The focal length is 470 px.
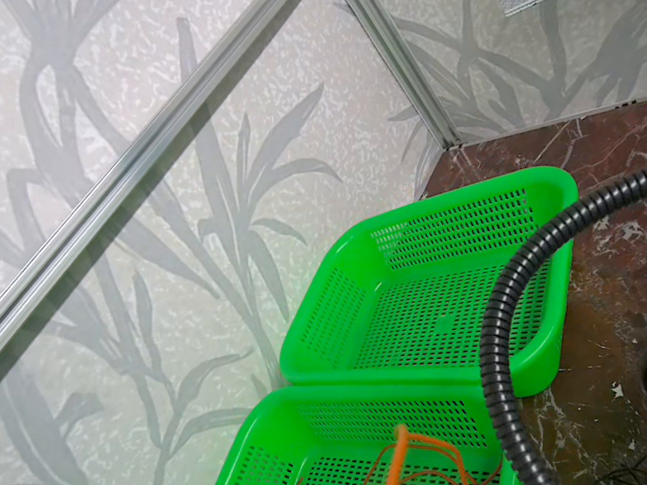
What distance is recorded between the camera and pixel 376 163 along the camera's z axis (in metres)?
0.844

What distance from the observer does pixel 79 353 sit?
545 millimetres

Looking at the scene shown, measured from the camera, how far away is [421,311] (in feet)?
2.101

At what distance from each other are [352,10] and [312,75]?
14.6 centimetres

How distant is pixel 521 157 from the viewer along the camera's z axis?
2.351 ft

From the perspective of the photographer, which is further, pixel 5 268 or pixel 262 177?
pixel 262 177

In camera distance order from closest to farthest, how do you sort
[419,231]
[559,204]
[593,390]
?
[593,390] < [559,204] < [419,231]

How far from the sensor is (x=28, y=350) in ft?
1.693

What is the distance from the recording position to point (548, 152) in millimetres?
685

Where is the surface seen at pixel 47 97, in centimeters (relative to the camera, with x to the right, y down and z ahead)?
(-29.8, -14.5, 54.9)

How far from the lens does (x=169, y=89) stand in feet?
2.068

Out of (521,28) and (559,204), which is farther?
(521,28)

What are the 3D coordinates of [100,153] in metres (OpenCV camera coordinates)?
(-0.257, -0.094, 0.575)

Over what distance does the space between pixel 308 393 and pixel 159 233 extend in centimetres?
26.5

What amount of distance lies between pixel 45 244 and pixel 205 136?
9.46 inches

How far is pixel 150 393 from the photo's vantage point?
1.925 ft

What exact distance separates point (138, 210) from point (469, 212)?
417 millimetres

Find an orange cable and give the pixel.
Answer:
(392, 474)
